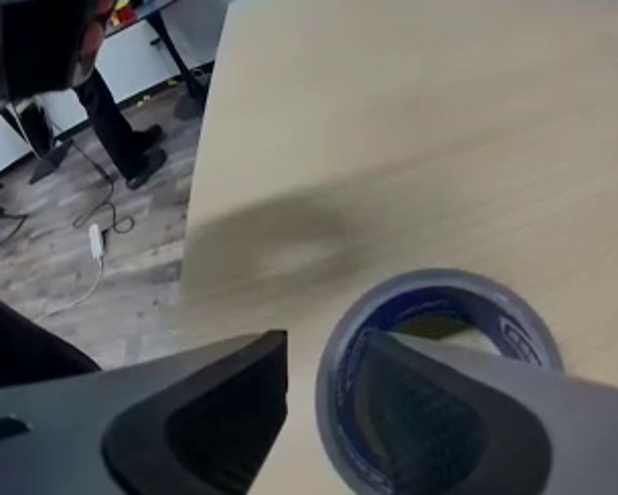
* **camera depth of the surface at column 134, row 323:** 1157mm
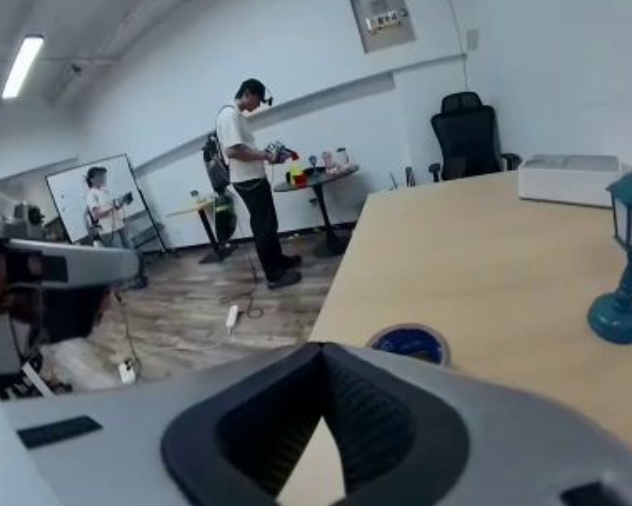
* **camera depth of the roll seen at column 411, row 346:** 284mm
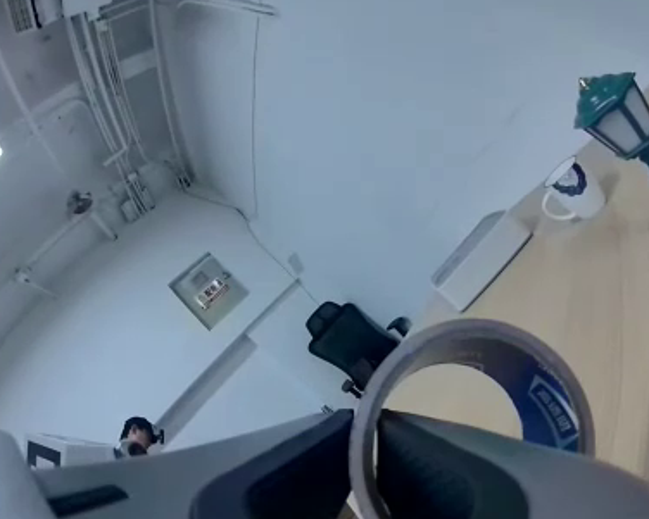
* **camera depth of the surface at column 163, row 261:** 2273mm
